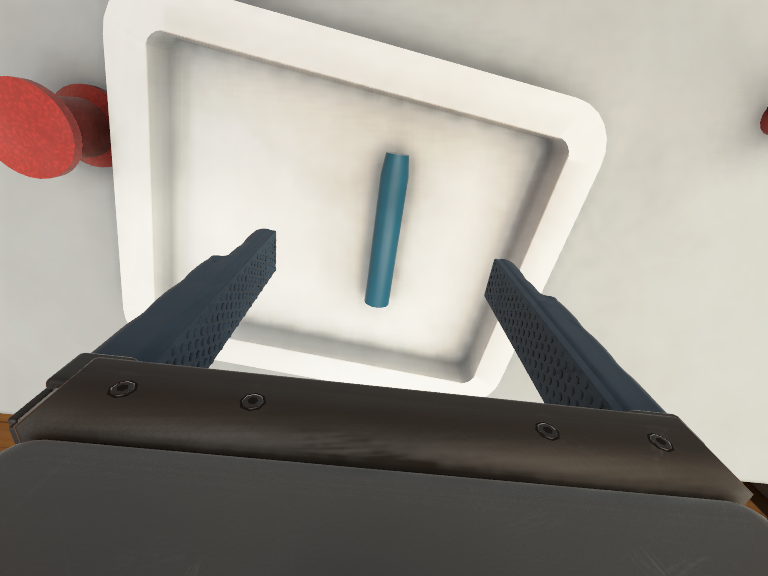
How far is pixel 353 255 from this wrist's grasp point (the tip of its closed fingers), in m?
0.09

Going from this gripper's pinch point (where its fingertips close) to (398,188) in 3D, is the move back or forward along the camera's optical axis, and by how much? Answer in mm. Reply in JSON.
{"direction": "forward", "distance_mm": 41}

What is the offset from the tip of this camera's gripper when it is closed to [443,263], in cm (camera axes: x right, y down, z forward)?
(4.7, -0.6, 8.5)

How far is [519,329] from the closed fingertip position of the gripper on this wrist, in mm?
82

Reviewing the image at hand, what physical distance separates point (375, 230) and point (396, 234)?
0.051ft

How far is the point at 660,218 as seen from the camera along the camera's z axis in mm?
282

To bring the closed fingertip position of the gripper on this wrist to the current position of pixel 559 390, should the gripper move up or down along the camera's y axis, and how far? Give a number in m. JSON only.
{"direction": "down", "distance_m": 0.049}

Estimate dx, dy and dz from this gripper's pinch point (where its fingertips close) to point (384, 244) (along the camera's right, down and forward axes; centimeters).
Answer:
(0.0, -1.8, 5.7)

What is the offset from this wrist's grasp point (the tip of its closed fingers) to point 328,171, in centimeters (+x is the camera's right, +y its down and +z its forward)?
(-4.0, -7.0, 5.5)

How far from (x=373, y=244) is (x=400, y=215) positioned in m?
0.03

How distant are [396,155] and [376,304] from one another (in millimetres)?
111

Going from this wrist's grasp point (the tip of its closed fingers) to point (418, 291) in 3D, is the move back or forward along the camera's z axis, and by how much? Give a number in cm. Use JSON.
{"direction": "forward", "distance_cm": 9.6}

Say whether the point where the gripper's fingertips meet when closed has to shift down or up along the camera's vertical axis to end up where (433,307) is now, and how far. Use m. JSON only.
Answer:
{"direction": "down", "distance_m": 0.030}

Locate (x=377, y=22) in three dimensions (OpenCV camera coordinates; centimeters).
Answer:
(-0.4, -16.6, 22.8)

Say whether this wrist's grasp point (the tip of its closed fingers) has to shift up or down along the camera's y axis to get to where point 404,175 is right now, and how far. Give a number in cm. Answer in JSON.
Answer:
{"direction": "up", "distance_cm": 6.2}

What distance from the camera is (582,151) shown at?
0.748 feet

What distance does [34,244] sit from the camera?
11.38 inches

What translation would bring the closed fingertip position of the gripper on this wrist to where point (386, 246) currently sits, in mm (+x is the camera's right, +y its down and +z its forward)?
(2, -17, 58)

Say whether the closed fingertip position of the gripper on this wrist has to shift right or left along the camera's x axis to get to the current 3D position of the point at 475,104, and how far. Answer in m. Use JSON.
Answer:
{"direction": "right", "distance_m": 0.054}

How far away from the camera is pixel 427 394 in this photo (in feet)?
0.26
